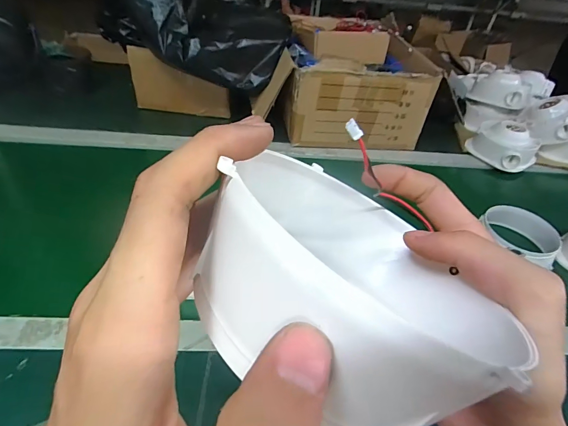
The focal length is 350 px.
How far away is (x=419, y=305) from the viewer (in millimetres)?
182

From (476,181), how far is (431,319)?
0.73 metres

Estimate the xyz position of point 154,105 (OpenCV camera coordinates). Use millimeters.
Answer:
(-302, -251, 809)

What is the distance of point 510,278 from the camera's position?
0.14m

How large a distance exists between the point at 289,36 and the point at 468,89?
0.51 metres

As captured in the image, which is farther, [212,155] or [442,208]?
[442,208]

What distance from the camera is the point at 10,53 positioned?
2.489ft

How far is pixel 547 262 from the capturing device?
1.795 ft

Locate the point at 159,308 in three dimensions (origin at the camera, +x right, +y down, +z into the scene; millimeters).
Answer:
(-33, 25, 92)

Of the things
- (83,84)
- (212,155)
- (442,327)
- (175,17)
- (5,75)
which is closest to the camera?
(212,155)

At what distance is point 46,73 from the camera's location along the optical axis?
0.81 m

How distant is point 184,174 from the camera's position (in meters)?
0.10

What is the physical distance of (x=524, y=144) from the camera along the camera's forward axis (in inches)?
29.42

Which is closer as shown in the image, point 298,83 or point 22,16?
point 298,83

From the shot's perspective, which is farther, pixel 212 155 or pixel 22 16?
pixel 22 16

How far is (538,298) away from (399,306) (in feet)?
0.22

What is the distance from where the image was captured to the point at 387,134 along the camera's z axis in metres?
0.75

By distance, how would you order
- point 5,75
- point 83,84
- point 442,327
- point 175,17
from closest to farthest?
point 442,327, point 175,17, point 5,75, point 83,84

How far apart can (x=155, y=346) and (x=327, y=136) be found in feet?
2.25

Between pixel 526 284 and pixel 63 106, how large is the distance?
0.98 metres

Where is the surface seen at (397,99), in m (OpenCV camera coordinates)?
(0.228, -0.229, 0.701)

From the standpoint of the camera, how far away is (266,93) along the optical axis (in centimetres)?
71.4

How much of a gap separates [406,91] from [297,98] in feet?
0.71
